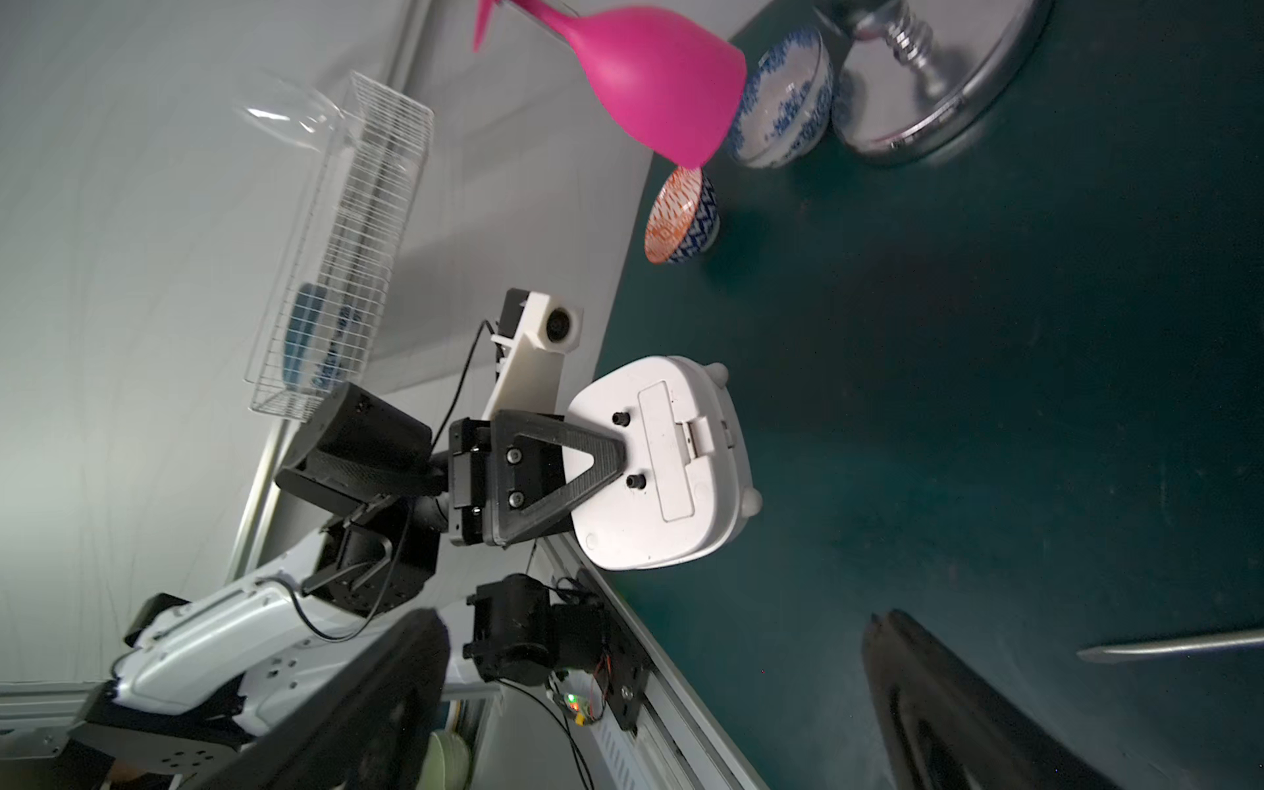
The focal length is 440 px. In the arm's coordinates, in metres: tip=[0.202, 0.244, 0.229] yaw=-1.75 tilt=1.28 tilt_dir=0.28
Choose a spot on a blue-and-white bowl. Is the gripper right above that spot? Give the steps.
Blue-and-white bowl: at (783, 113)
Where the gripper would land: (1050, 671)
Error right in the picture ~ -0.014 m
Error up in the picture ~ 0.395 m
Picture right, in the arm's axes = (cos(yaw), sin(yaw)) = (cos(-1.75), sin(-1.75)) = (-0.178, -0.984)
Picture up, in the arm's axes = (-sin(yaw), cos(yaw)) = (0.984, -0.178)
Move = error right * picture right + error up * picture up = -0.014 * (-0.178, -0.984) + 0.395 * (0.984, -0.178) = (0.391, -0.057) m
Target = tip + move = (0.202, 0.244) + (0.391, -0.057) = (0.593, 0.187) m
Length of the move = sqrt(0.391**2 + (-0.057)**2) = 0.395 m
Lined up (within 0.02 m)? 0.395 >= 0.02, so no
